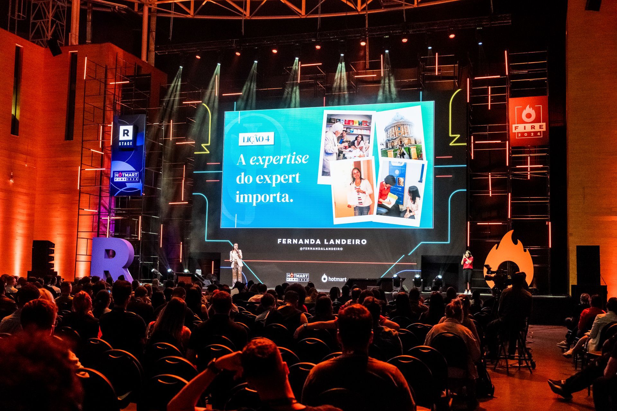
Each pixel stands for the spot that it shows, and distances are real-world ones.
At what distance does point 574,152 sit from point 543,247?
2694 mm

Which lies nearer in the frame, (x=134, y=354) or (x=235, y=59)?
(x=134, y=354)

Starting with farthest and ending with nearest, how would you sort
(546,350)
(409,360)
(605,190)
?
(605,190) > (546,350) > (409,360)

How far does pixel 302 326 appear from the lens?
448 cm

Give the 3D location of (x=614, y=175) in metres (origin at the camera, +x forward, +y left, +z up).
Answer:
(14.55, -7.97, 0.79)

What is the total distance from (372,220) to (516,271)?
407 centimetres

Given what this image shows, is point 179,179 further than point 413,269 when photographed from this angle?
Yes

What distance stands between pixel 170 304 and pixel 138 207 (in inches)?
563

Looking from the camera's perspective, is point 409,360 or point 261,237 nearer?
point 409,360

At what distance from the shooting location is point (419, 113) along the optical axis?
51.0ft

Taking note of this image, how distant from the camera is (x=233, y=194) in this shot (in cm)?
1688

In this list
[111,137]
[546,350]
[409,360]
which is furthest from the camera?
[111,137]

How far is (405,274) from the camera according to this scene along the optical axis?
15.3 m

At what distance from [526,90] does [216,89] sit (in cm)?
989

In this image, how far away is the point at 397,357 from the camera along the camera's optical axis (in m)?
3.38

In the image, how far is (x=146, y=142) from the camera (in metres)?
18.2

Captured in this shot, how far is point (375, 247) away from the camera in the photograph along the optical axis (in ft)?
51.2

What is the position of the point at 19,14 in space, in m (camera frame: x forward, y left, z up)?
(18.39, 9.51, 6.28)

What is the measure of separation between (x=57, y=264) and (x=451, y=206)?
12.3 m

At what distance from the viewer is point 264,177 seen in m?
16.5

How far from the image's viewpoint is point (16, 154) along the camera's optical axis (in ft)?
57.0

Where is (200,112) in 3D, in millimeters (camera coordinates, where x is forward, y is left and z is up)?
(18078, 3498, 3009)

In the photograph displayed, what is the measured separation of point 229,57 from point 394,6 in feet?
19.6
